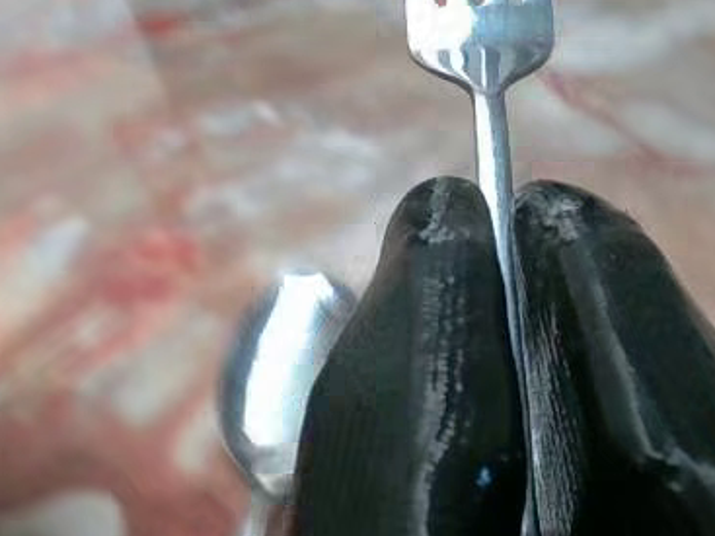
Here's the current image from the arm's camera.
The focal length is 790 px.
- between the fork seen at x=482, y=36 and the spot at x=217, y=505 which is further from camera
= spot at x=217, y=505
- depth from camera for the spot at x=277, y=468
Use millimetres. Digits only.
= 184
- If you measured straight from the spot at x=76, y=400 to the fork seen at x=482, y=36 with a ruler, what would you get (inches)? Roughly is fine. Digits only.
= 6
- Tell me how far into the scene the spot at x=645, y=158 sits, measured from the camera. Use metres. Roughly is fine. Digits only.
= 0.26
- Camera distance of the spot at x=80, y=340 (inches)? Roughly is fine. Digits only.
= 10
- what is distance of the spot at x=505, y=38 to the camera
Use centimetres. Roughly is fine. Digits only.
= 12
